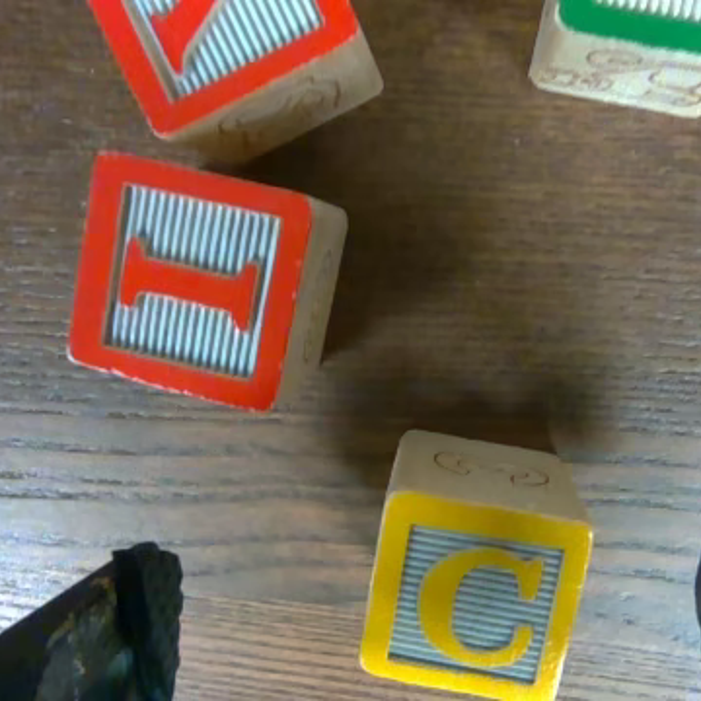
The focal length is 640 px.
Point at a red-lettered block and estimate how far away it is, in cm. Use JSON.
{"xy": [246, 69], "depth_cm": 8.3}
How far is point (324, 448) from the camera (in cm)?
12.2
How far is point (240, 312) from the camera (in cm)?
8.7
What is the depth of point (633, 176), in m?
0.111
